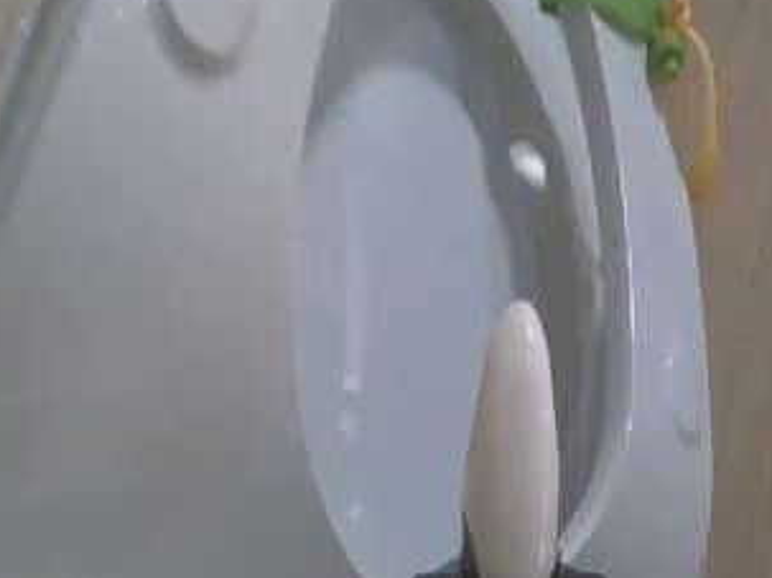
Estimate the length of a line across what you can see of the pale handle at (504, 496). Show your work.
Physical span ~ 2.2 cm
Endpoints: (464, 496), (559, 496)
Span in the image = 559 - 464 = 95 px
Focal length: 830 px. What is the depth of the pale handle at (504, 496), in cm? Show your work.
Depth = focal length * physical span / span in the image = 830 * 2.2 / 95 = 19.2 cm
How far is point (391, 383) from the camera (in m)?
0.45
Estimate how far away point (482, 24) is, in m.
0.51
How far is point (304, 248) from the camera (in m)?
0.42
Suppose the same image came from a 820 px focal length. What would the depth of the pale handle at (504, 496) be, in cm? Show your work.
Depth = focal length * physical span / span in the image = 820 * 2.2 / 95 = 19.0 cm
